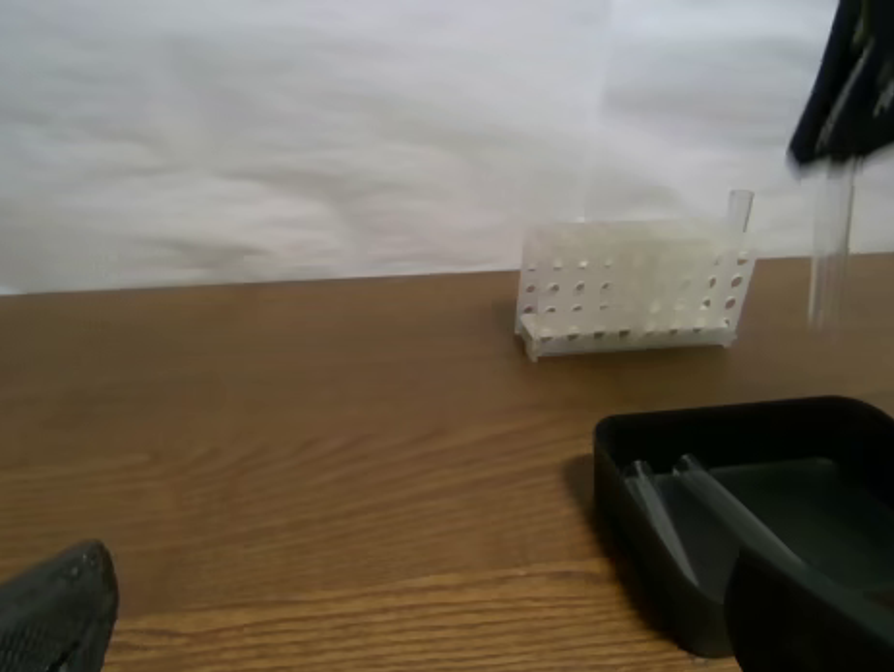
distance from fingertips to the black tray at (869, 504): 37.5 cm
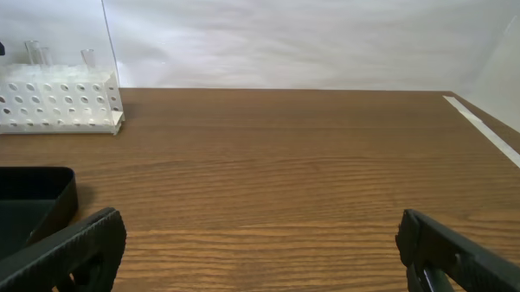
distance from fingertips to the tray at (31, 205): 34.0 cm
